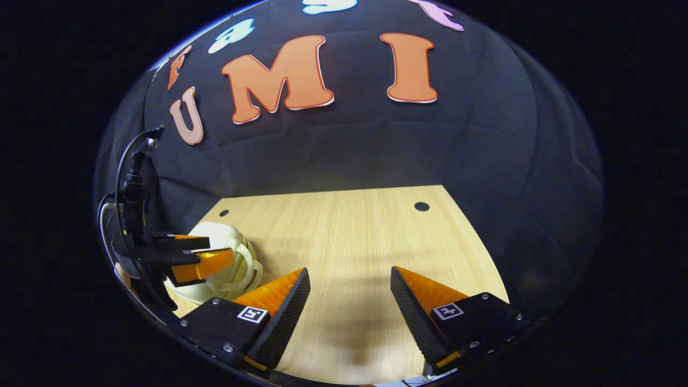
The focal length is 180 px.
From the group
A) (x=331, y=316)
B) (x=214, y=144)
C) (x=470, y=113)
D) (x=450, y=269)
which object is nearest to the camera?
(x=331, y=316)

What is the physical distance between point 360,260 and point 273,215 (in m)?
0.396

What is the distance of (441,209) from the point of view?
1.808 ft

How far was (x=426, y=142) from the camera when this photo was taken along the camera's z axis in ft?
1.726

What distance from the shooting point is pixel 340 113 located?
1.546 ft

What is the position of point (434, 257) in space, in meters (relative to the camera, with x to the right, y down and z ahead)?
(0.242, 0.177, 0.394)

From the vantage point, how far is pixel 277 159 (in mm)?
607

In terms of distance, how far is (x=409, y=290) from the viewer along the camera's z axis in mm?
100

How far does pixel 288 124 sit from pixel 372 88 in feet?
0.960

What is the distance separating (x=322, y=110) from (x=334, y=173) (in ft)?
0.894

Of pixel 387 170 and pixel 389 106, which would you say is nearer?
pixel 389 106

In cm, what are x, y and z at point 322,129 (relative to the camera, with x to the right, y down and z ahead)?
(-6.8, -25.3, 51.5)

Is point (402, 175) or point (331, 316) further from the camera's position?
point (402, 175)

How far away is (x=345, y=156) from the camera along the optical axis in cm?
59.4

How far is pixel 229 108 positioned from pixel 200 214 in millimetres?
673

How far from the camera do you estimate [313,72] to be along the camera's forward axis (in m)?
0.363

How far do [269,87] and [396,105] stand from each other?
15.68 inches

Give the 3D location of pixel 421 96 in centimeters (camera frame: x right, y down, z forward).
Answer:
(23.7, -35.7, 40.4)

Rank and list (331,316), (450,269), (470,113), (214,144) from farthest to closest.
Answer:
(214,144)
(470,113)
(450,269)
(331,316)

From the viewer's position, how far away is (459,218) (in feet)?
1.635

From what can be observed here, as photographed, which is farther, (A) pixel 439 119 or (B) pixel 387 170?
(B) pixel 387 170

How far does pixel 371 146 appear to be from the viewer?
557 mm

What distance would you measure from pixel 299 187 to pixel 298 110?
1.182 ft
